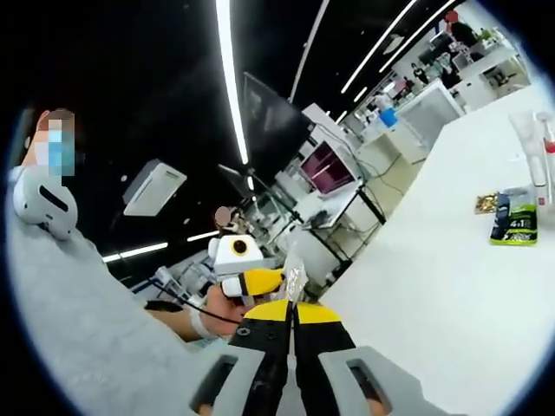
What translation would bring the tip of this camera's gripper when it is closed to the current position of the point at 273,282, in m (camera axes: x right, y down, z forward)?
(-0.025, 0.006, 0.036)

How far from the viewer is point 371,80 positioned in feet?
12.87

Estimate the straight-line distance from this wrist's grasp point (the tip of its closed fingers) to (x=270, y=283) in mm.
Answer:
48

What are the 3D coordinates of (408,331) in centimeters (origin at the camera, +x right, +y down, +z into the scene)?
(20.5, 19.7, 21.8)

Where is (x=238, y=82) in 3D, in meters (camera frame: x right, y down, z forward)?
(-0.727, -1.956, 2.077)

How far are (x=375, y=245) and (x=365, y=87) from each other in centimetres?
572.9

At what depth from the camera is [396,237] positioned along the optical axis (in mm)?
467

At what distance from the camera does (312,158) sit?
861 mm

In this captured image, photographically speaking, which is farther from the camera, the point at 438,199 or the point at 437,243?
the point at 438,199

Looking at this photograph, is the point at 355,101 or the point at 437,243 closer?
the point at 437,243

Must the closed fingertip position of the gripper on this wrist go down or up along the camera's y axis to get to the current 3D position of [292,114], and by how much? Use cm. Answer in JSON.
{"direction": "up", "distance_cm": 41.6}

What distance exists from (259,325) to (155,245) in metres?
4.60

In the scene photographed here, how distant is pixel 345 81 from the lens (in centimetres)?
394.9

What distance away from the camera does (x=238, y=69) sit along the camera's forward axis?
1.86 meters

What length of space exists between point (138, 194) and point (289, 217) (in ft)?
6.70

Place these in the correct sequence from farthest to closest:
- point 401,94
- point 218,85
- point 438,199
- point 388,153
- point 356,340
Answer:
point 401,94
point 388,153
point 218,85
point 438,199
point 356,340

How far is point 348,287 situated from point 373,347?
0.766 feet

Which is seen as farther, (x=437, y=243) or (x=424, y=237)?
(x=424, y=237)

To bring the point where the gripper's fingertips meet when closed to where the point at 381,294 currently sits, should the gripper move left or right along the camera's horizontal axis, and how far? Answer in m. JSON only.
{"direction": "right", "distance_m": 0.199}

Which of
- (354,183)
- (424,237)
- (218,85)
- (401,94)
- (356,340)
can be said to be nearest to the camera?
(356,340)

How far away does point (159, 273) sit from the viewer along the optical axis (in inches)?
133.16

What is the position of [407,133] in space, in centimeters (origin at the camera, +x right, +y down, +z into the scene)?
(173.9, -122.1, 208.7)

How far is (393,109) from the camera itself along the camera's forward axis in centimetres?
219.8

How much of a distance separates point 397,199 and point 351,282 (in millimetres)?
2106

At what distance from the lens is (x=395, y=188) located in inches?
95.18

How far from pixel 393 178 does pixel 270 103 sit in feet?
9.45

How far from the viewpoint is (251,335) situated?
0.07 m
